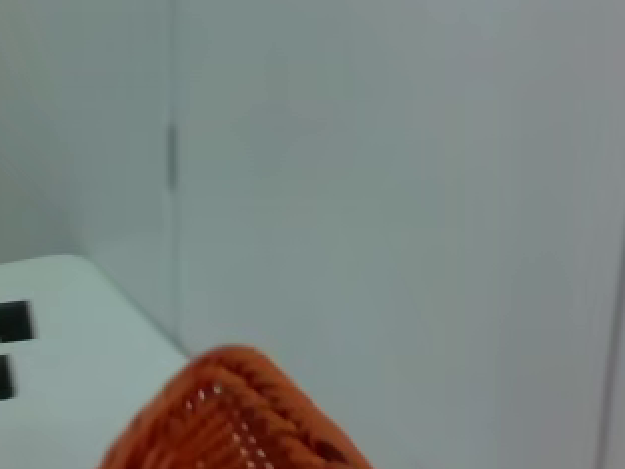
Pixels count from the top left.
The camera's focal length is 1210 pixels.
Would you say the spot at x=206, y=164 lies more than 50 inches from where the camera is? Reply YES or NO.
NO
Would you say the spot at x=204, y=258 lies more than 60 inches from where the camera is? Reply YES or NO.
NO
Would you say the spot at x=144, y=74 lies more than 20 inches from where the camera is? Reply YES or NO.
YES
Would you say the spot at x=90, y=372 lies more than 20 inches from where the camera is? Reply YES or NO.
YES
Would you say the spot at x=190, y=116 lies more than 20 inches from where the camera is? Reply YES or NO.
YES
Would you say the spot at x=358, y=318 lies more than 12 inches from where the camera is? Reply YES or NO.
YES
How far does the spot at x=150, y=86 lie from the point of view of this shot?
32.6 inches
